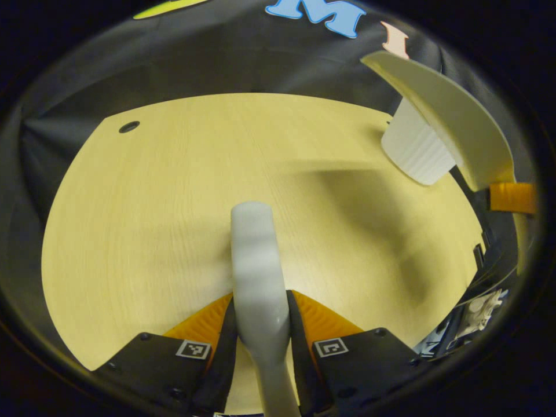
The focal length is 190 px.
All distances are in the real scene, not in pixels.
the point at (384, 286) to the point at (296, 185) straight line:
20.1 cm.
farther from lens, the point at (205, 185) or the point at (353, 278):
The point at (205, 185).
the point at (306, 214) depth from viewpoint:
22.9 cm.
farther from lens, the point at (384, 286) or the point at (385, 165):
The point at (385, 165).
